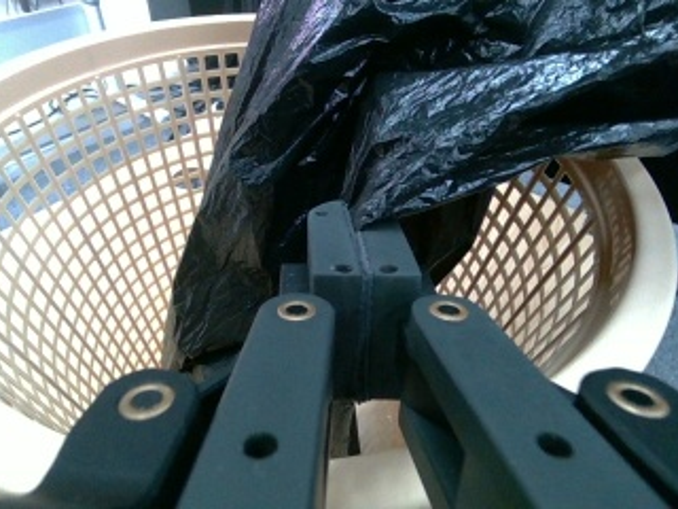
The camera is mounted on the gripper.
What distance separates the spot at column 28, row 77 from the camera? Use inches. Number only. 8.1
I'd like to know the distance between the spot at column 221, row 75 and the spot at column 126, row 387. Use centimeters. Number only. 25.2
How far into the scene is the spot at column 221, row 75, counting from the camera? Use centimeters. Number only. 27.4
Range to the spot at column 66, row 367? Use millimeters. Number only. 209
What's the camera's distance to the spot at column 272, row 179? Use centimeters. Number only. 13.6
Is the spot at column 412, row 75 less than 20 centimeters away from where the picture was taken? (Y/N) Y
